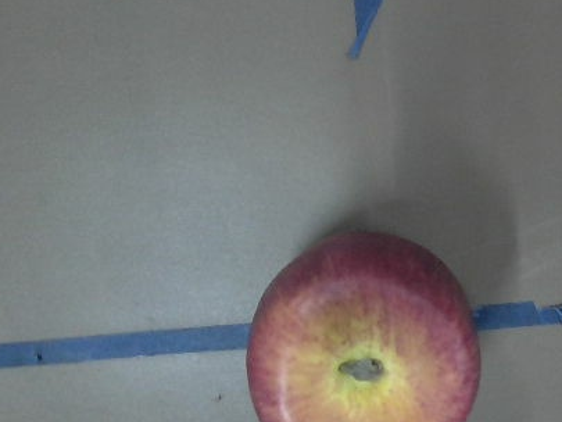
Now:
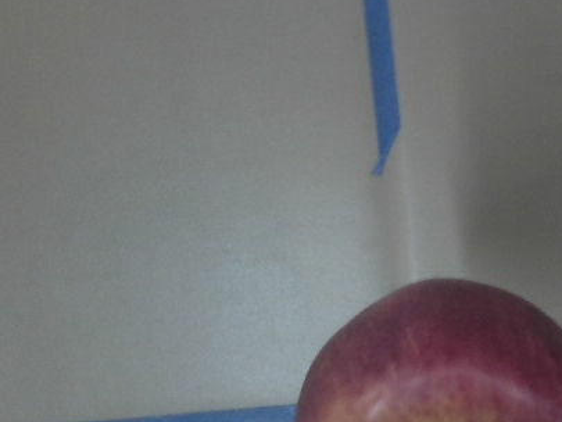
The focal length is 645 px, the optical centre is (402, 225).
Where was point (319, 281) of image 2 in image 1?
[282, 181]
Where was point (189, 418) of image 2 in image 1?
[123, 339]
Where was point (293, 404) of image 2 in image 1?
[247, 323]
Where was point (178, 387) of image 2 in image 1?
[110, 304]
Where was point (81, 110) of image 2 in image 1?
out of view
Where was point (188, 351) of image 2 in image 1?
[122, 261]
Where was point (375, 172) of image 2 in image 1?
[351, 55]
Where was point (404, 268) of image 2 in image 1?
[381, 168]
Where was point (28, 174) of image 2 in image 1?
out of view
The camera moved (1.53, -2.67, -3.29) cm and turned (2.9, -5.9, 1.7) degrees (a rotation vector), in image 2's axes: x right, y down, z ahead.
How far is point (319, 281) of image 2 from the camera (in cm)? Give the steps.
Match in image 1: (282, 181)
Lens distortion: small
With the camera's turn undone = (282, 181) rotated by (-2.9, 5.9, -1.7) degrees = (349, 217)
Disparity in y = 217 - 281 = -64 px
Pixels from centre = 217 - 225 = -8 px
Depth = (focal length * move down - pixels from centre * move ahead) / disparity = (645 * (-2.67) - (-8) * (-3.29)) / (-64) = (-1722.15 - 26.32) / (-64) = -1748.47 / (-64) = 27.3 cm
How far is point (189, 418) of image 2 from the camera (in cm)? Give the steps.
Match in image 1: (123, 339)
Lens distortion: small
With the camera's turn undone = (123, 339) rotated by (-2.9, 5.9, -1.7) degrees = (200, 375)
Disparity in y = 375 - 418 = -43 px
Pixels from centre = 375 - 225 = 150 px
Depth = (focal length * move down - pixels from centre * move ahead) / disparity = (645 * (-2.67) - 150 * (-3.29)) / (-43) = (-1722.15 - (-493.5)) / (-43) = -1228.65 / (-43) = 28.6 cm
